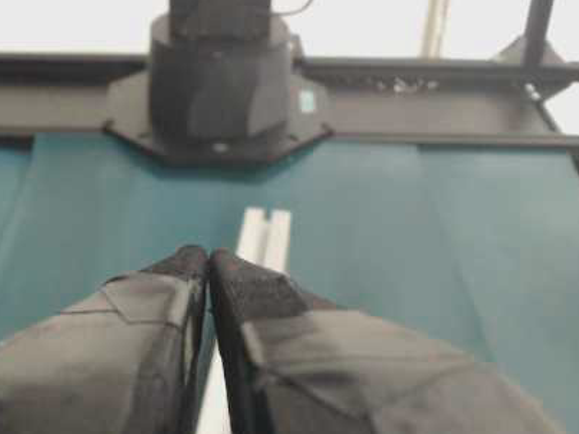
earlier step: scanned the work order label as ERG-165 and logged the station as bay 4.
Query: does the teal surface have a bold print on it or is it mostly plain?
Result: it's mostly plain, with just a few faint lines on it.
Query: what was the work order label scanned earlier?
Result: the work order label was ERG-165.
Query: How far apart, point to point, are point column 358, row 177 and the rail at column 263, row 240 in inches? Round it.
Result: 6 inches
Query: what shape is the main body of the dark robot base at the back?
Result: it's roughly cylindrical.
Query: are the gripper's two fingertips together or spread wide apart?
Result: the fingertips are together, touching or nearly so.
